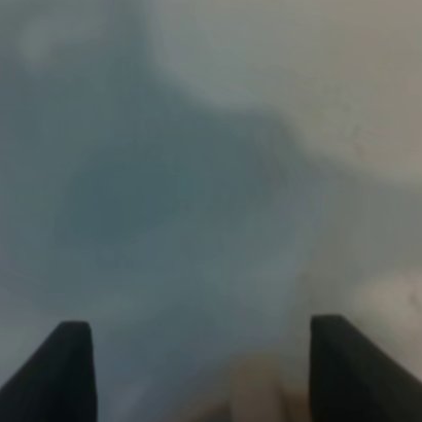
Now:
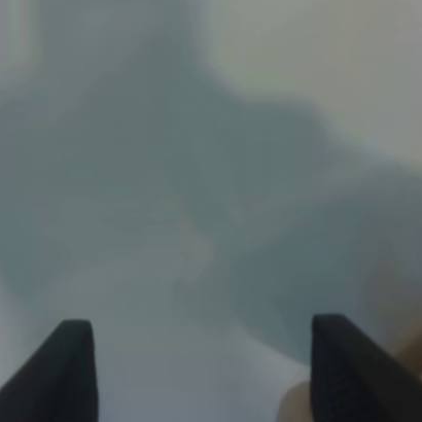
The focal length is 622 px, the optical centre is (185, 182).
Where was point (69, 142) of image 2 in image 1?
out of view
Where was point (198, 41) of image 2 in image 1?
[22, 69]
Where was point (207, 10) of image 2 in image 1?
[37, 38]
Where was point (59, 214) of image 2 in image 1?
out of view
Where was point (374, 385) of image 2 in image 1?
on the gripper
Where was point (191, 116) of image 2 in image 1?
[3, 147]
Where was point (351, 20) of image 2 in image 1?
[182, 76]
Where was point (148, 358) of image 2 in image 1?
out of view
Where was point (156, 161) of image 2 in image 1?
out of view
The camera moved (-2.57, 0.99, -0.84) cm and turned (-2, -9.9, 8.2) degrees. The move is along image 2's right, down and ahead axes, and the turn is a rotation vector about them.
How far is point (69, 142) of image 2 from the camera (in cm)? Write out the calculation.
Same point in image 1: out of view, so can't triangulate
Depth ≈ 21.4 cm
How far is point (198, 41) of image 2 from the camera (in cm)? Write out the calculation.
Same point in image 1: (22, 69)
Lens distortion: small
Without the rotation = (22, 69) rotated by (2, 9.9, -8.2) degrees = (117, 67)
Disparity in x = 117 - 198 = -81 px
Pixels from centre = 117 - 185 = -68 px
Depth = (focal length · move right - pixels from centre · move ahead) / disparity = (622 · (-2.57) - (-68) · (-0.84)) / (-81) = (-1598.54 - 57.12) / (-81) = -1655.66 / (-81) = 20.4 cm
